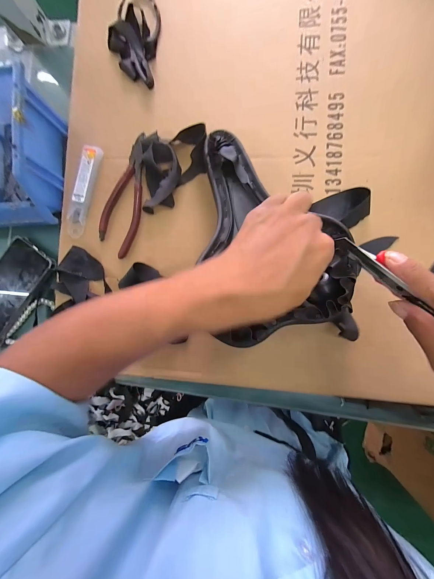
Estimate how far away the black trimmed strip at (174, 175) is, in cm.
28.8
